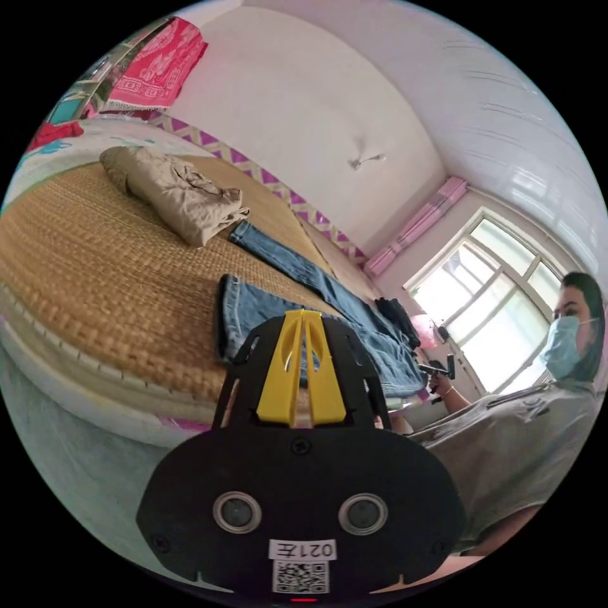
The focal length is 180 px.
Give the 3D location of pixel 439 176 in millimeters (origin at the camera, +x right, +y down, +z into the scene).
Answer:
(2115, -2103, 1894)

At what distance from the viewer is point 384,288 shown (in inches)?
99.66

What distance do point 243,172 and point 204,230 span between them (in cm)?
187.0

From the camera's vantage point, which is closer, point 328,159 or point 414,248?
point 328,159

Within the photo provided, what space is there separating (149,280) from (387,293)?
268.0cm

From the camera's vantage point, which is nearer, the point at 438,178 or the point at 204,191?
the point at 204,191

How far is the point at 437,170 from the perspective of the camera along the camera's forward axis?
5.984 ft

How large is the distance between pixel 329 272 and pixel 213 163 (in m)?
1.27

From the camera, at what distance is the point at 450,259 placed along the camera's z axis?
2.05 meters

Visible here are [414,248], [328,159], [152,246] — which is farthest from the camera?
[414,248]

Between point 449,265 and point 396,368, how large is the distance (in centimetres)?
238.1

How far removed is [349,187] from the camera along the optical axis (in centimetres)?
194.6

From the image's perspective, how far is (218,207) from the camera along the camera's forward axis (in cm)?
33.0

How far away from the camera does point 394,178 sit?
6.247 feet

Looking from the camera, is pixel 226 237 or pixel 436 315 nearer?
pixel 226 237

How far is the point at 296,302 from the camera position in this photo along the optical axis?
0.42 metres

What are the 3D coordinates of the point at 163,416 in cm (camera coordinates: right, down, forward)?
(-14.3, 10.8, 12.1)

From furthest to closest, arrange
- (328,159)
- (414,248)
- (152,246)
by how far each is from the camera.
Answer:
1. (414,248)
2. (328,159)
3. (152,246)

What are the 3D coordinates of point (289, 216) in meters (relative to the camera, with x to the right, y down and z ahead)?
(-0.140, -0.698, 1.264)

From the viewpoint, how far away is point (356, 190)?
1.99 meters

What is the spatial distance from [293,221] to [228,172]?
2.171 feet

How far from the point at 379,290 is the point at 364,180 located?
1.57 m

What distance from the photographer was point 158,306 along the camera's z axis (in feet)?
0.56
